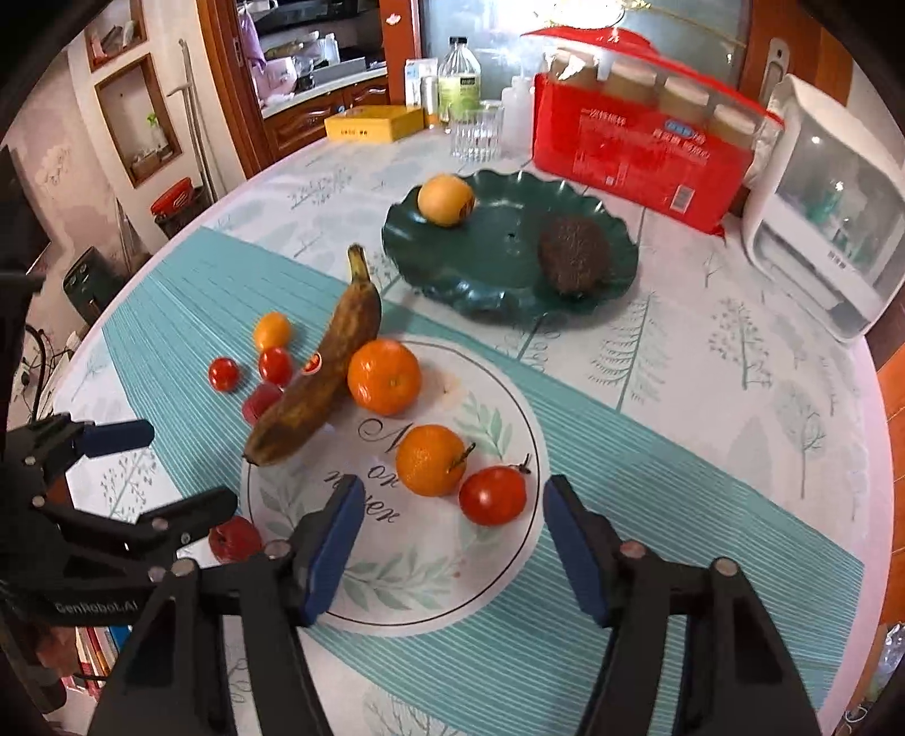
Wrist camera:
What is the 3D position of the banana relative to the camera, given as x, y, z in m with axes x forward, y left, z up?

0.185, 0.097, -0.021

